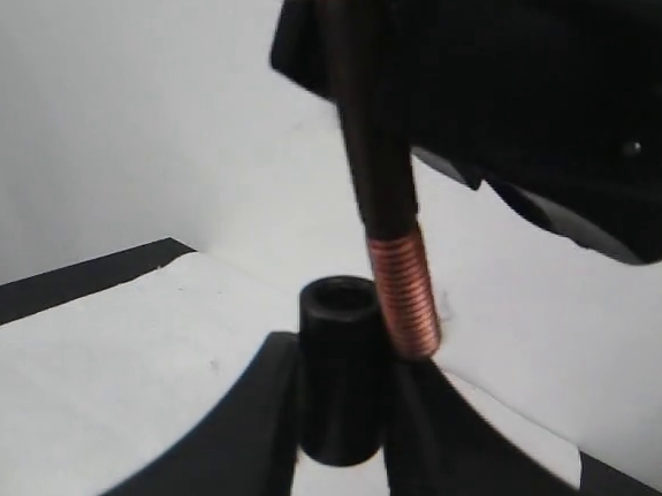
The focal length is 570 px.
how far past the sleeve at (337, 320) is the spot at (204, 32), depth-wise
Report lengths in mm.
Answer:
692 millimetres
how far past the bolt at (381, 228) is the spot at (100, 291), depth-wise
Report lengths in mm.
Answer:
627 millimetres
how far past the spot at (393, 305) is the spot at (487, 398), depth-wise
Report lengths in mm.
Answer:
652 millimetres
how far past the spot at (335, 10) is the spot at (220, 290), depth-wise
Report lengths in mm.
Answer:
732 millimetres
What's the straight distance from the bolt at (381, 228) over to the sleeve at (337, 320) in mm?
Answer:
20 millimetres
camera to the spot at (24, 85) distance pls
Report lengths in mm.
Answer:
963 millimetres
